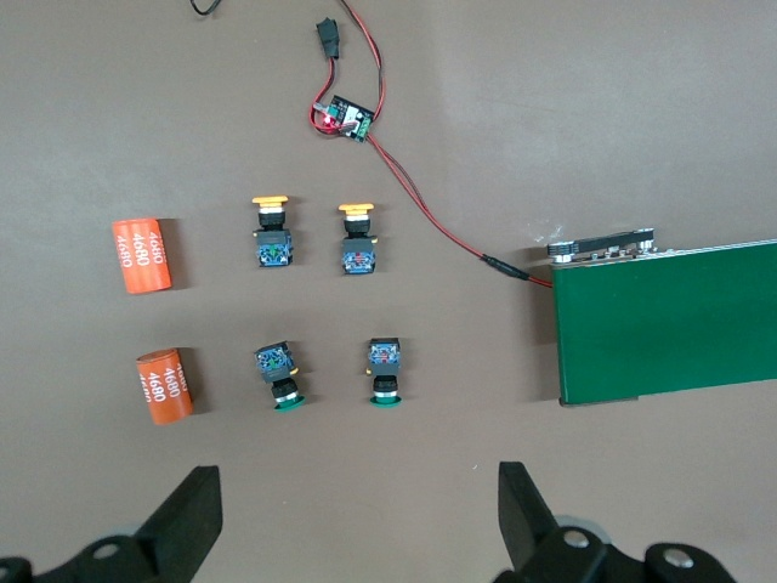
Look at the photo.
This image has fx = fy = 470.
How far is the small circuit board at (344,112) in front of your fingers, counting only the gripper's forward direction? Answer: around 37.4 centimeters
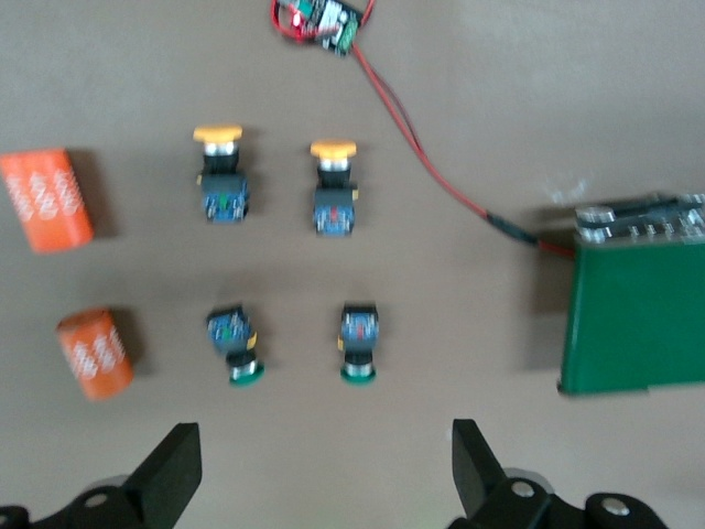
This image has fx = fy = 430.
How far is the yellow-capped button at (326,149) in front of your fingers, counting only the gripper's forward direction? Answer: around 20.3 centimeters
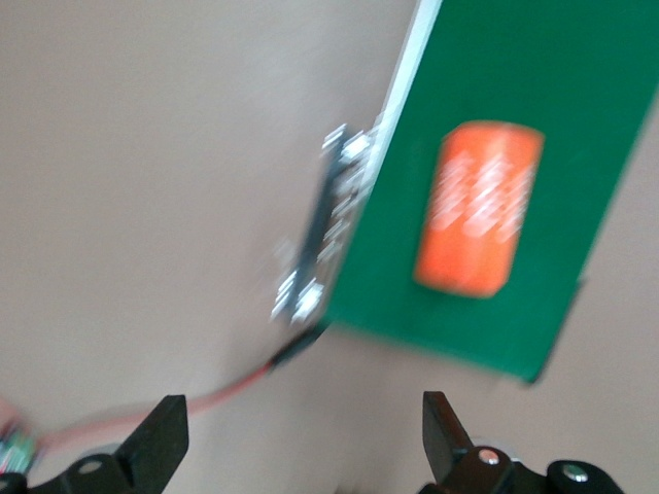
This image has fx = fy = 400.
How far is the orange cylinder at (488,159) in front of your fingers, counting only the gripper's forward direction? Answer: around 6.1 centimeters
